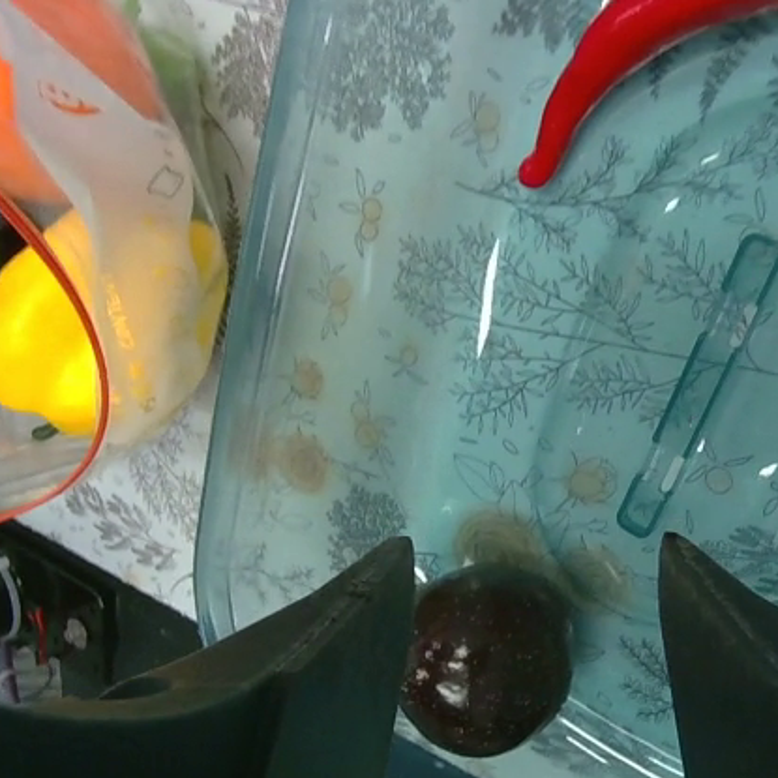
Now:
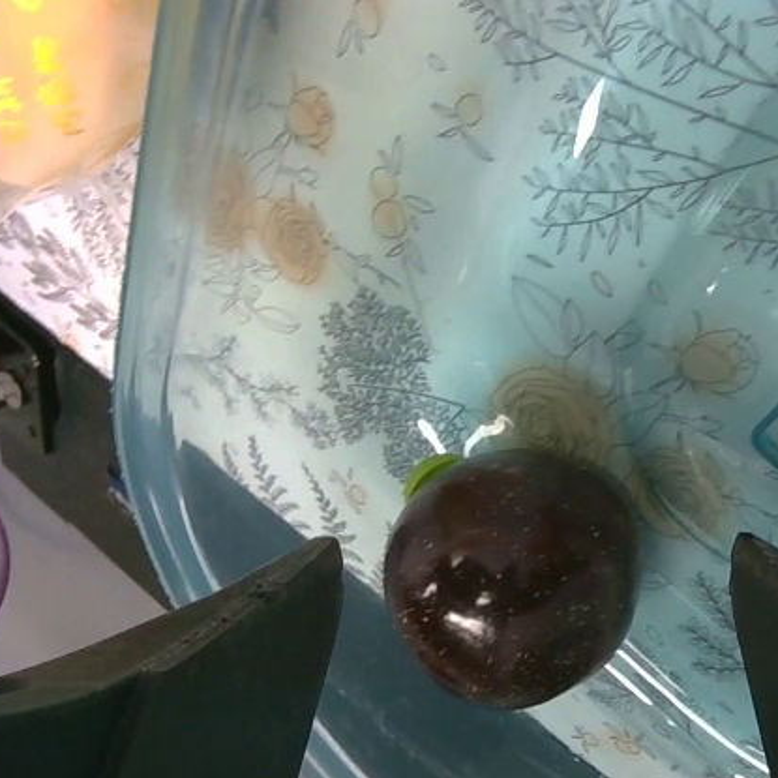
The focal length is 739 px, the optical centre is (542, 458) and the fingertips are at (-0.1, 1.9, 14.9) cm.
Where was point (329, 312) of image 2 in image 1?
[332, 508]
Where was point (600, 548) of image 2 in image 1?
[533, 613]
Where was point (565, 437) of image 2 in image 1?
[509, 558]
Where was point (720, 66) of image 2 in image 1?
[548, 305]
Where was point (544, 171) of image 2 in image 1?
[461, 384]
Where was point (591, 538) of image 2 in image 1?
[525, 607]
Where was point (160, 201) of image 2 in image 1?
[222, 449]
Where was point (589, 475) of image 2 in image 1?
[524, 575]
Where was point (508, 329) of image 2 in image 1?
[457, 491]
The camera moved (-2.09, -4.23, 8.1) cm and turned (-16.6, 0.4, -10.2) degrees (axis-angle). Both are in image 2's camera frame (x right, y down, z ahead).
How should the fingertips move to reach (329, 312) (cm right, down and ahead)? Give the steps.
In image 1: (332, 508)
Lens distortion: small
With the camera's turn undone = (332, 508) rotated by (16.6, -0.4, 10.2) degrees = (334, 252)
Shift in y = 252 - 312 = -60 px
Pixels from centre = 252 - 458 = -206 px
Depth = (focal length * move down - pixels from centre * move ahead) / shift = (739 * (-4.23) - (-206) * 8.1) / (-60) = (-3125.97 - (-1668.6)) / (-60) = -1457.37 / (-60) = 24.3 cm
Right of the camera = (x - centre x) * depth / focal length = (329 - 542) * 24.3 / 739 = -7.0 cm
Down from the camera = (y - centre y) * depth / focal length = (312 - 458) * 24.3 / 739 = -4.8 cm
Offset = (right, down, depth) - fingertips = (-7.0, -4.8, 24.3) - (-0.1, 1.9, 14.9) = (-6.9, -6.7, 9.4) cm
If I closed now, would that point be between the fingertips? no
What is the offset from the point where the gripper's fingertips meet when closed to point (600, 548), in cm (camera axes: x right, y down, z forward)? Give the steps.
In image 1: (533, 613)
Lens distortion: small
With the camera's turn undone = (533, 613) rotated by (16.6, -0.4, 10.2) degrees = (520, 393)
Shift in y = 393 - 548 = -155 px
Pixels from centre = 393 - 458 = -65 px
Depth = (focal length * move down - pixels from centre * move ahead) / shift = (739 * (-4.23) - (-65) * 8.1) / (-155) = (-3125.97 - (-526.5)) / (-155) = -2599.47 / (-155) = 16.8 cm
Right of the camera = (x - centre x) * depth / focal length = (600 - 542) * 16.8 / 739 = 1.3 cm
Down from the camera = (y - centre y) * depth / focal length = (548 - 458) * 16.8 / 739 = 2.0 cm
Offset = (right, down, depth) - fingertips = (1.3, 2.0, 16.8) - (-0.1, 1.9, 14.9) = (1.4, 0.1, 1.9) cm
If I closed now, would that point be between the fingertips? maybe
